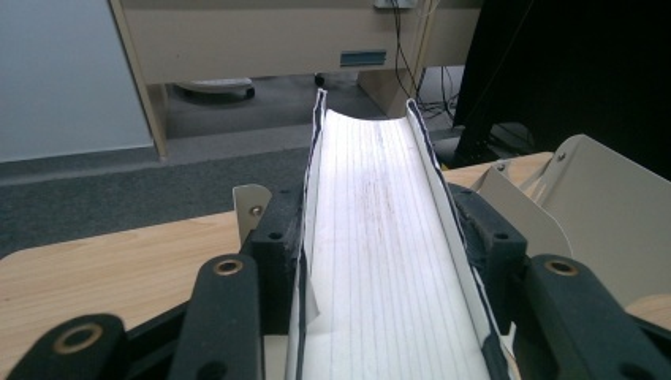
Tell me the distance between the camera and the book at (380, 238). 0.3 feet
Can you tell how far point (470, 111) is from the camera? 5.2 feet
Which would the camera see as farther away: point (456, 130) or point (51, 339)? point (456, 130)
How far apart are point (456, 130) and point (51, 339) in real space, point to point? 6.8 feet
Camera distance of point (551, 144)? 4.9 feet
